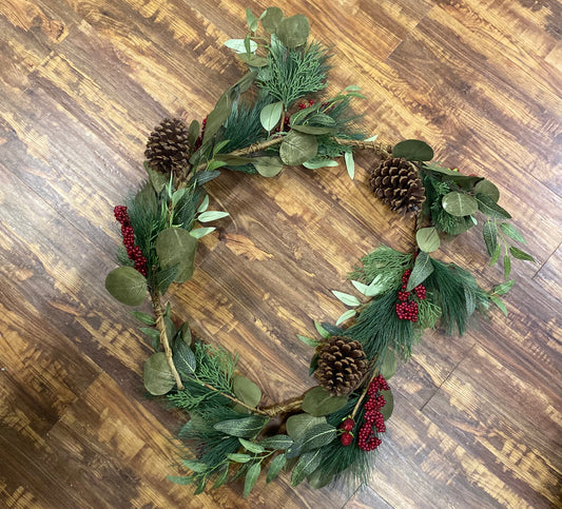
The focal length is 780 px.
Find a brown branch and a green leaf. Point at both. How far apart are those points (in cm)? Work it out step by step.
Brown branch: pixel (165, 336), depth: about 106.5 cm
Green leaf: pixel (177, 251), depth: about 102.2 cm
Gap in the image plane: about 11.8 cm
Depth gap = 106.5 - 102.2 = 4.3 cm
Total distance = sqrt(gap in the image plane^2 + depth gap^2) = sqrt(11.8^2 + 4.3^2) = 12.6 cm
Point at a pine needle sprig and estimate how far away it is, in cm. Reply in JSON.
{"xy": [294, 72], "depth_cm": 112.8}
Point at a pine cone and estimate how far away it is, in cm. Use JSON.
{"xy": [341, 365], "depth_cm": 103.6}
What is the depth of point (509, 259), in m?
1.13
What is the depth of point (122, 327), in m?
1.11
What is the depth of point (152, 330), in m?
1.08
